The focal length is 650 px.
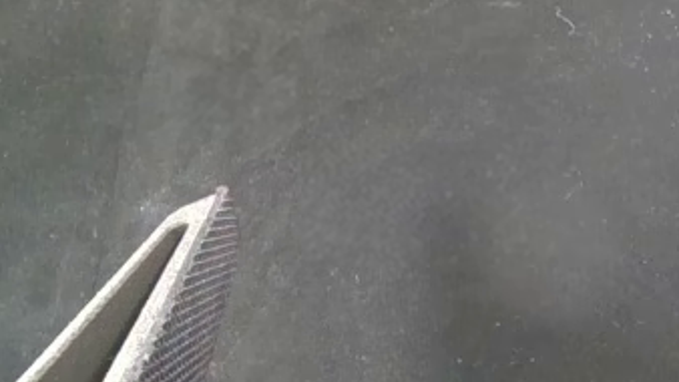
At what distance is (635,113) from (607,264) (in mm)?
59

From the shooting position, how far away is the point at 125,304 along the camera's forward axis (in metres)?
0.102

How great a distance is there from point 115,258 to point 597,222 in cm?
15.7

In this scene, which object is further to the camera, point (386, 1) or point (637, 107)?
point (386, 1)

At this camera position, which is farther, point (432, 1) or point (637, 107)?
point (432, 1)

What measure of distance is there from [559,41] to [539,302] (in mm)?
101

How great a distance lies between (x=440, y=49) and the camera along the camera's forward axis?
24.2cm

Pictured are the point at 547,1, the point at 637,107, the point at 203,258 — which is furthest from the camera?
the point at 547,1

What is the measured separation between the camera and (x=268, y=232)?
21.7cm

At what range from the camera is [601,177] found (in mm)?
214

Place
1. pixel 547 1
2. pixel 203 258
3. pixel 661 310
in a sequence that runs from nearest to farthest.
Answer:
pixel 203 258, pixel 661 310, pixel 547 1

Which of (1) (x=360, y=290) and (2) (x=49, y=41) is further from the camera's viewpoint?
(2) (x=49, y=41)

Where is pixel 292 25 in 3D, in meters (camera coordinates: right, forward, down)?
(-0.016, 0.252, -0.061)

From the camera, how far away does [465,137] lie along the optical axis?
22.5 cm

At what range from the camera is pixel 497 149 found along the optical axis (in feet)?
0.729

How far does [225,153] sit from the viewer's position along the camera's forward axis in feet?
0.759

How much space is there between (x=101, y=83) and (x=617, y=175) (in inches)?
7.25

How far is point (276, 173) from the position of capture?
22.6 centimetres

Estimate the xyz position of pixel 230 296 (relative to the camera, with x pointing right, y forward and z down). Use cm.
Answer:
(-3.4, 21.0, 3.4)

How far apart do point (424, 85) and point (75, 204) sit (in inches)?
4.92

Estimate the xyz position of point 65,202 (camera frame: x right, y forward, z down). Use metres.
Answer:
(-0.089, 0.229, 0.004)

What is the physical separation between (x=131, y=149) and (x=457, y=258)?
117mm

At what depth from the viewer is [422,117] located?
23.0 cm
